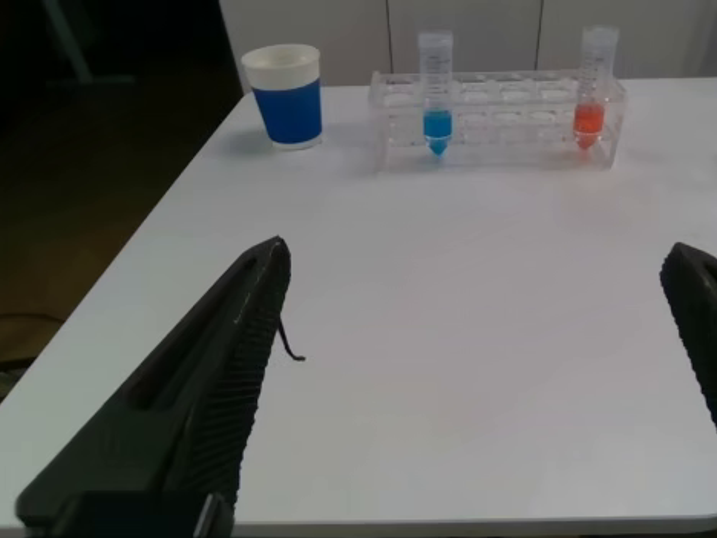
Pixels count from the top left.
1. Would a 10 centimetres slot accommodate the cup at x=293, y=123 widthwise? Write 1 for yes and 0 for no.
1
